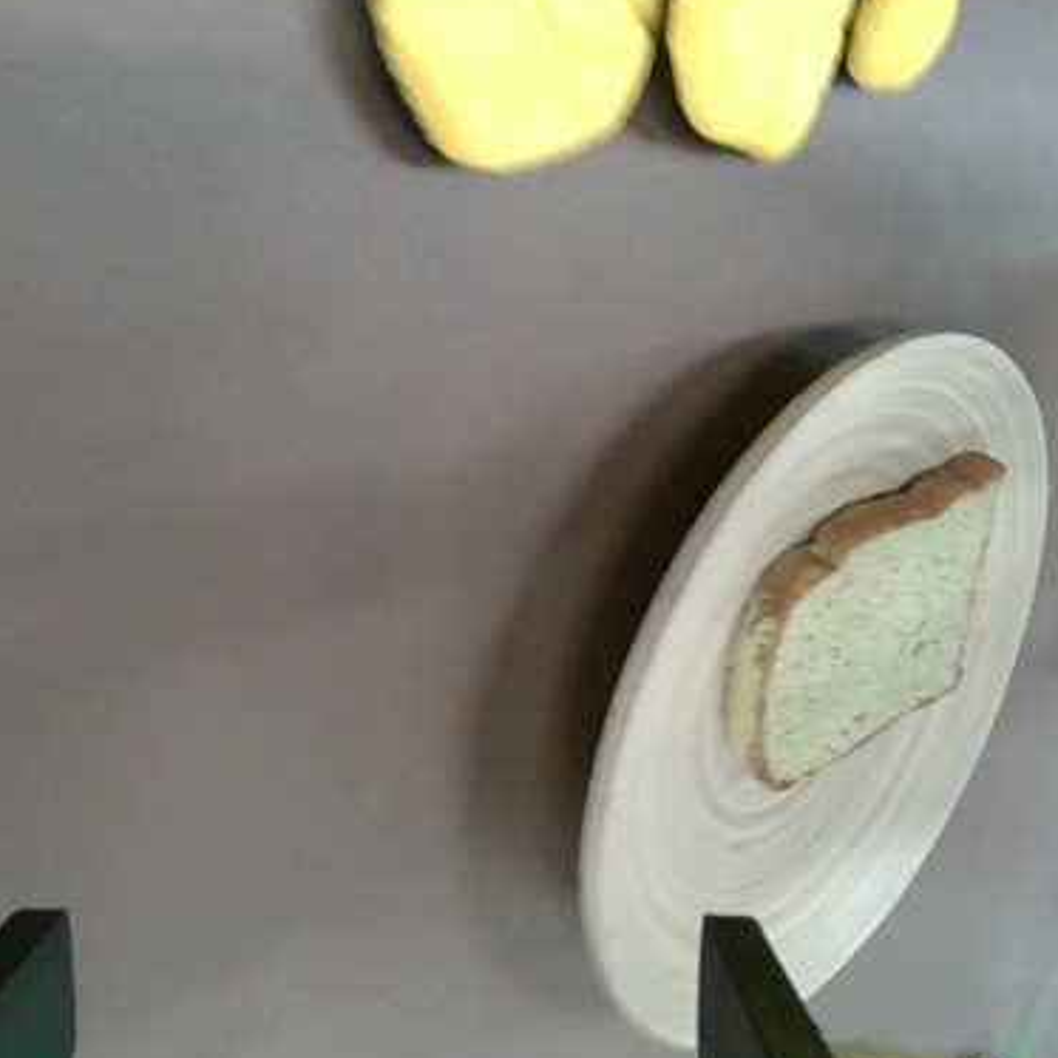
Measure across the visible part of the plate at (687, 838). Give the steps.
Physical span ~ 28.6 cm
Edge pixels: (667, 1039), (955, 335)
Apparent span = sqrt((955 - 667)**2 + (1039 - 335)**2) = 761 px
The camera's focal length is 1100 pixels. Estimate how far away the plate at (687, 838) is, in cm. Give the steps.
Depth = focal length * physical span / apparent span = 1100 * 28.6 / 761 = 41.3 cm
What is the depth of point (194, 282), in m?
0.24
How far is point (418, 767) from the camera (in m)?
0.34
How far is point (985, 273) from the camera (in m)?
0.48
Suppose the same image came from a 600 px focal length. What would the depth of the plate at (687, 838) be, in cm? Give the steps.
Depth = focal length * physical span / apparent span = 600 * 28.6 / 761 = 22.5 cm
